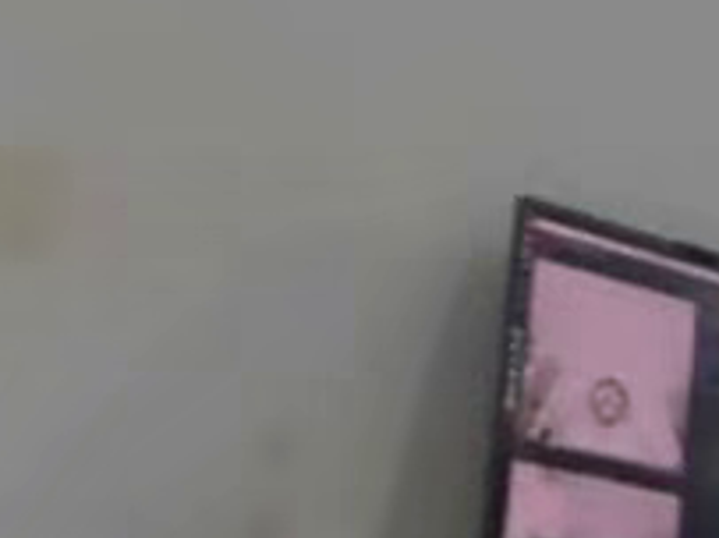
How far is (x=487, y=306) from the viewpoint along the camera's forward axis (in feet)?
2.730

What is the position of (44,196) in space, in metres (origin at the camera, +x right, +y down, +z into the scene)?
(-0.189, -0.044, 0.685)

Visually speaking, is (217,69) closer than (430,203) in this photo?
Yes

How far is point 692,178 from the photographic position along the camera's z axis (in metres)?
0.903

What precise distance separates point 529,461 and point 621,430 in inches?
3.04

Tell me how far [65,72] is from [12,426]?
0.215 m

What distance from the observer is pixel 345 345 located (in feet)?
2.571

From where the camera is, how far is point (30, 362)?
68.6cm

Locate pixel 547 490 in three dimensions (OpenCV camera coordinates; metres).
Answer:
(0.114, 0.139, 0.754)

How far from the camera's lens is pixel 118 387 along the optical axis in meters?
0.712

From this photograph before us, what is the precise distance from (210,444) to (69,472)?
0.310ft

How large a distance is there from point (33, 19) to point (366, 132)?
22.8 centimetres

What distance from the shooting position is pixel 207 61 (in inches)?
28.72

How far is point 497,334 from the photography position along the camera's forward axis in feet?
2.744

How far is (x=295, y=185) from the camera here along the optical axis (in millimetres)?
761

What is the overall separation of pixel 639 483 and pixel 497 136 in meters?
0.247

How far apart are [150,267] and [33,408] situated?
0.114 metres

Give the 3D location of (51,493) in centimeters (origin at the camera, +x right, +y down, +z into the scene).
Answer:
(-19.0, 13.9, 69.5)

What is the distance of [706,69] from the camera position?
2.964 ft
